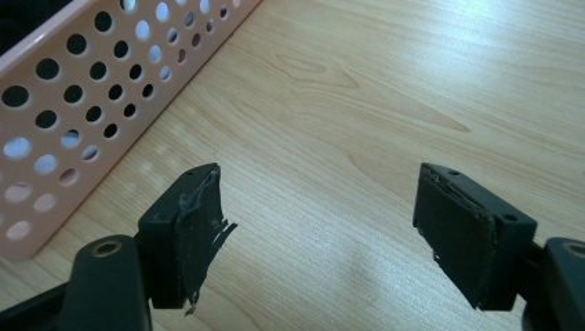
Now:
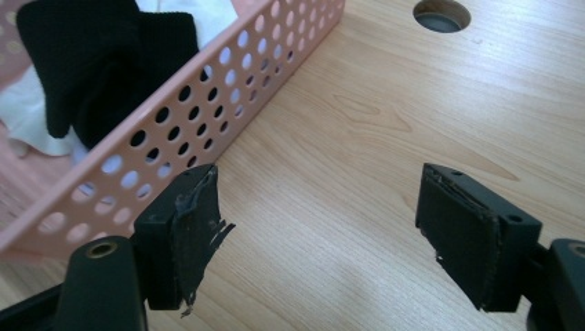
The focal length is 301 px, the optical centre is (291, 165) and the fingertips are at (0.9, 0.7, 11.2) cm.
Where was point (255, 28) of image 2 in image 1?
out of view
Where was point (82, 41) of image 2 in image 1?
out of view
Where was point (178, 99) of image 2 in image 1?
[69, 52]
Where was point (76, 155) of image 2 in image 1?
out of view
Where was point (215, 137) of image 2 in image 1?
[138, 102]
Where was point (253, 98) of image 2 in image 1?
[182, 59]
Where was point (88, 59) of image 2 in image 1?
out of view
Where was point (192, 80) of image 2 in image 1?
[84, 28]
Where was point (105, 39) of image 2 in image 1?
out of view
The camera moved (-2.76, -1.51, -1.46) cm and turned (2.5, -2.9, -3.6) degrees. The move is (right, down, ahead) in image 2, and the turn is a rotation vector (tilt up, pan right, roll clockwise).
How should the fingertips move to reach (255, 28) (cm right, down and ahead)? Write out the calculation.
In image 1: out of view, so can't triangulate
Depth by eye: about 16.7 cm
Right of the camera = (x - centre x) * depth / focal length = (255 - 291) * 16.7 / 301 = -2.0 cm
Down from the camera = (y - centre y) * depth / focal length = (28 - 165) * 16.7 / 301 = -7.6 cm
Offset = (right, down, depth) - fingertips = (-2.0, -7.6, 16.7) - (0.9, 0.7, 11.2) = (-2.9, -8.3, 5.5) cm
Would the fingertips close on that exact spot? no
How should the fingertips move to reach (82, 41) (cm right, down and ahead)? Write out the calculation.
In image 1: out of view, so can't triangulate
Depth by eye: about 18.2 cm
Right of the camera: about -12.8 cm
Down from the camera: about -7.5 cm
Offset = (right, down, depth) - fingertips = (-12.8, -7.5, 18.2) - (0.9, 0.7, 11.2) = (-13.7, -8.2, 7.0) cm
Would the fingertips close on that exact spot? no
